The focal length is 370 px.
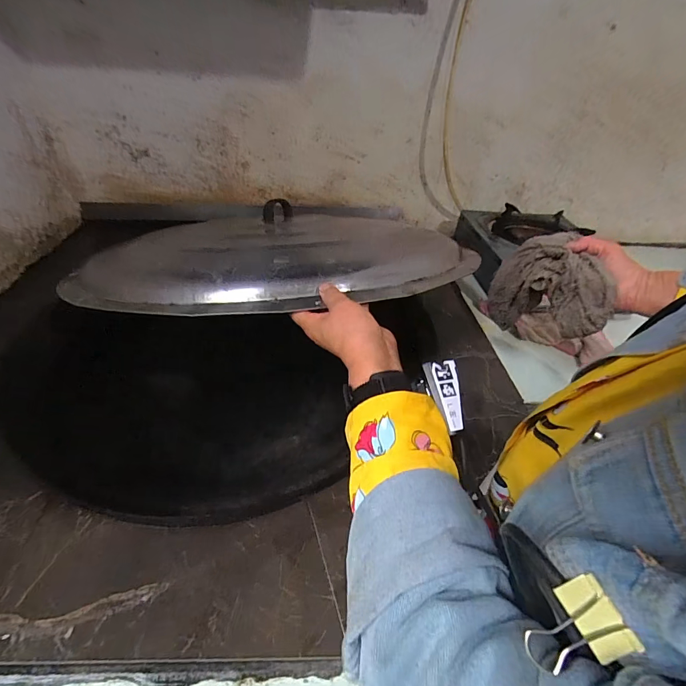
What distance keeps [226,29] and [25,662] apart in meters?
1.233

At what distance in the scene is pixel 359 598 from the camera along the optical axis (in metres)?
0.203

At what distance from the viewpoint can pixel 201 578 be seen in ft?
1.246

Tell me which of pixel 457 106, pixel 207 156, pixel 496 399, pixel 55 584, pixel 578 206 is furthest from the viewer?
pixel 578 206

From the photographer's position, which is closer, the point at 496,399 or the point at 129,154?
the point at 496,399

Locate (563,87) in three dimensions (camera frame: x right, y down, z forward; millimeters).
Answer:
(532, -616, 893)

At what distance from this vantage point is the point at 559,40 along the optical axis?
84.7 cm

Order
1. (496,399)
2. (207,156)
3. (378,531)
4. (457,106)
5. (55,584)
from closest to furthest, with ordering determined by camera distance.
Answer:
(378,531), (55,584), (496,399), (457,106), (207,156)

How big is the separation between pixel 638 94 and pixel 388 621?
124.7 cm

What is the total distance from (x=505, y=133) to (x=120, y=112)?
95.1cm

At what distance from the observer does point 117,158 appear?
0.944m

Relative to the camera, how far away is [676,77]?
881mm

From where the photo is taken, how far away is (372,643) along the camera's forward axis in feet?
0.605

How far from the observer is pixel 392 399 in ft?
0.952

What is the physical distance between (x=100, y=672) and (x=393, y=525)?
32.9 centimetres

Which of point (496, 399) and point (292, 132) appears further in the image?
point (292, 132)

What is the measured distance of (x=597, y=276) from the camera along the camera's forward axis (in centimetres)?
45.7

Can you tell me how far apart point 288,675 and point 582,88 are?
124.4 centimetres

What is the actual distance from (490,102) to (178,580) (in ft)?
3.581

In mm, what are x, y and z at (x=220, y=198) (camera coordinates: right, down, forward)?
(-338, -396, 1017)

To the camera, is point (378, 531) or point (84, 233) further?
point (84, 233)

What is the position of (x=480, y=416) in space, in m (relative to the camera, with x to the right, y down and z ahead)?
(0.212, 0.113, 0.570)

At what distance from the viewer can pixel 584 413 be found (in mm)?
226
